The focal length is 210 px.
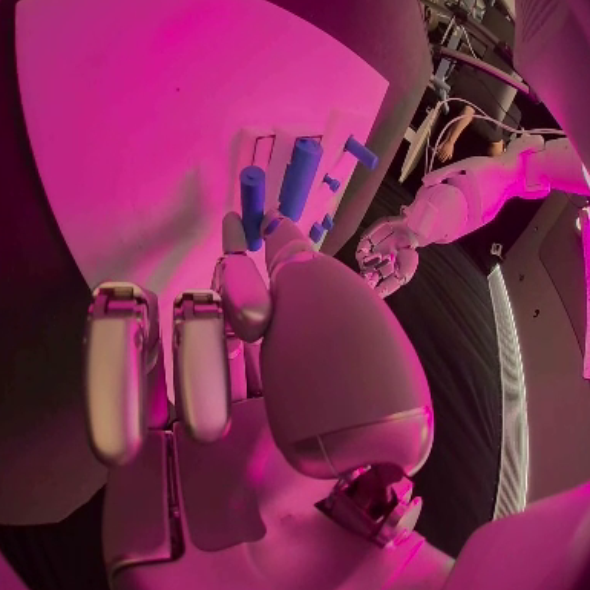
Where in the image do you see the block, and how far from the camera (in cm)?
(299,177), 14.9 cm

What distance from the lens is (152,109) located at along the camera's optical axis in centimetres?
6.3

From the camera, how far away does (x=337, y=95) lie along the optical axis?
164 millimetres

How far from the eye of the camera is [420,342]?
45.04 inches

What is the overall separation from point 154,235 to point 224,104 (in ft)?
0.25

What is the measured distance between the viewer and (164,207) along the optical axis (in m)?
0.10

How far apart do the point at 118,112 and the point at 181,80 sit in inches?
1.25

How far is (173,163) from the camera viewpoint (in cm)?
8.9

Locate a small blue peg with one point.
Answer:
(253, 204)

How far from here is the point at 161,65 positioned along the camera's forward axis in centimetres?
5.4

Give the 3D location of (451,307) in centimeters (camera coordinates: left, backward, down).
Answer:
(-135.1, -150.9, 10.7)

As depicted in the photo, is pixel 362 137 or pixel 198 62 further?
pixel 362 137

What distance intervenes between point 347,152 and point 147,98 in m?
0.25

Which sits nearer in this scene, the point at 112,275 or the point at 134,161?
the point at 134,161

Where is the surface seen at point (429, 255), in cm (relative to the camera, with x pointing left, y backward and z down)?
(-128.9, -172.8, -28.0)

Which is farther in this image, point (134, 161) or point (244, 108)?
point (244, 108)

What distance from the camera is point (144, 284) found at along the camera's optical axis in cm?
11.9

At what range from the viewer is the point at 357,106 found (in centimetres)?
20.6

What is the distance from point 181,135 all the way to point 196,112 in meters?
0.01
